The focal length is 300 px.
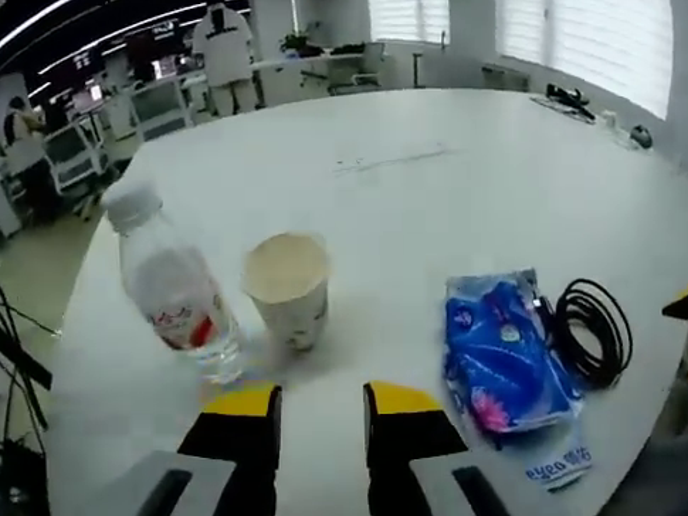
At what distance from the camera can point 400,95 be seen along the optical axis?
96.2cm

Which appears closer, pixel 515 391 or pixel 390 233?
pixel 515 391

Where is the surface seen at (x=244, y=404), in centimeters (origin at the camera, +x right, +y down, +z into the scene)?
(-3.2, 4.9, 8.7)

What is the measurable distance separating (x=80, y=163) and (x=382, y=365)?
263.7 centimetres

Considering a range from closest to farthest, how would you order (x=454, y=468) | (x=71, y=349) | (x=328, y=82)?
(x=454, y=468) < (x=71, y=349) < (x=328, y=82)

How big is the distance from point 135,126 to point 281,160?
231.9 cm

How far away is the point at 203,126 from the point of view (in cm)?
83.0

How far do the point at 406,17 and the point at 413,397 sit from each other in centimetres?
447.8

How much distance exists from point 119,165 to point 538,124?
3745mm

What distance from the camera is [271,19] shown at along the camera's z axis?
4.338 m

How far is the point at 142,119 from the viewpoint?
190.2cm

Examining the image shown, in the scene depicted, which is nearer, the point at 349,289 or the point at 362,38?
the point at 349,289

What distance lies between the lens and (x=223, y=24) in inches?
71.23

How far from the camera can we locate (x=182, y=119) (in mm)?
2040

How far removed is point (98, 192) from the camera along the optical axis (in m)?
2.057

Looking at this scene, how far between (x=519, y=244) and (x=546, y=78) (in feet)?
8.754

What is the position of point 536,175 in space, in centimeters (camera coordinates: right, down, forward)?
(38.9, -16.2, 49.6)

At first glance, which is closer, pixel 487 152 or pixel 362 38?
pixel 487 152

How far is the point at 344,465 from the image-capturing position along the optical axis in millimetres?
177

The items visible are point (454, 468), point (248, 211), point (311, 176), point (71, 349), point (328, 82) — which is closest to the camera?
point (454, 468)

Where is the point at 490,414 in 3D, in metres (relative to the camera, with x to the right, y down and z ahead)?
(0.105, 0.110, 0.174)

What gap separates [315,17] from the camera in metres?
4.871

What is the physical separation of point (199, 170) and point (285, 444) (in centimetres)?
54.8
